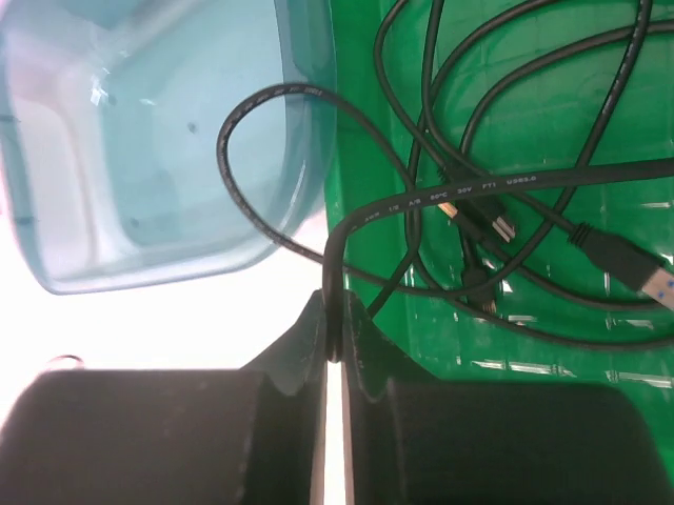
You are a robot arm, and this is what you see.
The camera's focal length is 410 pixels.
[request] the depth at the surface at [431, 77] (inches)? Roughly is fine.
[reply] I'd estimate 9 inches.
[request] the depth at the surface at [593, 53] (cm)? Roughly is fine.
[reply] It's about 19 centimetres away.
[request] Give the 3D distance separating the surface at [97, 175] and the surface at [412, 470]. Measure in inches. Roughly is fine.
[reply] Just about 20 inches.
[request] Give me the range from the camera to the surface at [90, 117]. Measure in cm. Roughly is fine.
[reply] 43 centimetres or so.
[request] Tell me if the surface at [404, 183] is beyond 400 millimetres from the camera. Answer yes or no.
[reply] no
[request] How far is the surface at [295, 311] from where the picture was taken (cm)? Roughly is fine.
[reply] I'd say 32 centimetres.
